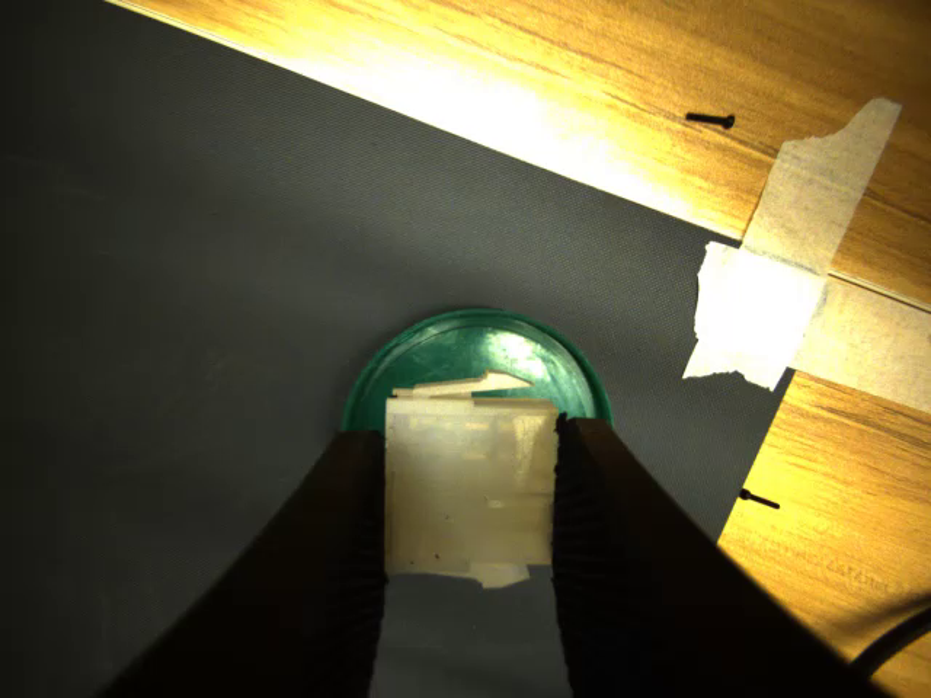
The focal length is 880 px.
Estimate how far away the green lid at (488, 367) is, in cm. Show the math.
Real size ≈ 6.0 cm
Endpoints: (362, 373), (589, 364)
Size in pixels = √((589 - 362)² + (373 - 364)²) = 227 px
Distance from the camera = focal length · real size / size in pixels = 880 · 6.0 / 227 = 23.3 cm
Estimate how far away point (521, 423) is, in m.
0.127
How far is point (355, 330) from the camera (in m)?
0.245
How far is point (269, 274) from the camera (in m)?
0.241
